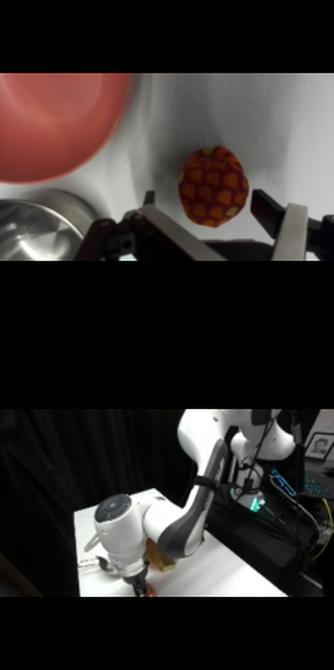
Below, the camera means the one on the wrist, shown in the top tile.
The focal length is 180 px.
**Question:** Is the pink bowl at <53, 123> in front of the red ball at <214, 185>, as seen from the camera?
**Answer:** No

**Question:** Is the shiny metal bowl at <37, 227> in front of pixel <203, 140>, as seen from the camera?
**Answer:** No

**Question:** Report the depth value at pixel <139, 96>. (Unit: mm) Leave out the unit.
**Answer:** 168

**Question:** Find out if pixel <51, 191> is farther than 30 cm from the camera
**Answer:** No

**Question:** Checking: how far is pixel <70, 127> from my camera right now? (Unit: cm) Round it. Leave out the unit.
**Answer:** 17

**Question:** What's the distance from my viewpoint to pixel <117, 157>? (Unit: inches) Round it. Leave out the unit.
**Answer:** 7

